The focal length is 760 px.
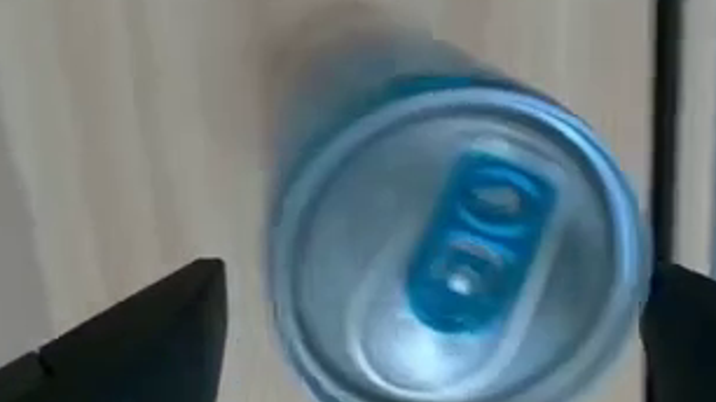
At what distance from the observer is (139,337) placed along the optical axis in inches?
3.11

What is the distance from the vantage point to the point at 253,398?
0.264m

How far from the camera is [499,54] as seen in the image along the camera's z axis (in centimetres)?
23.3

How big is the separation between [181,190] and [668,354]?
16.9cm

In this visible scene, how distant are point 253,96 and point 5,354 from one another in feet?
0.509

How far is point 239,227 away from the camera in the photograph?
0.242 m

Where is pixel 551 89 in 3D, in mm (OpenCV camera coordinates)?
(61, -35, 238)

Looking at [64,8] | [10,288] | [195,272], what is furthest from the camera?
[10,288]

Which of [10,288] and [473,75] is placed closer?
[473,75]

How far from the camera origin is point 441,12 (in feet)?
0.744

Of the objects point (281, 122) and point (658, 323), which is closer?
point (658, 323)

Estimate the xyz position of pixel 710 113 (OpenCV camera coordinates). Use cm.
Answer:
(12.3, -3.1, 26.1)

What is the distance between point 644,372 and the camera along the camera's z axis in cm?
28.0

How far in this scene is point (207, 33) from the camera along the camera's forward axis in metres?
0.221

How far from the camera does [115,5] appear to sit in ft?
0.706

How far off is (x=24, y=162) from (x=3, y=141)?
0.053 meters

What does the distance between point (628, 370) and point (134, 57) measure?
20.2 centimetres
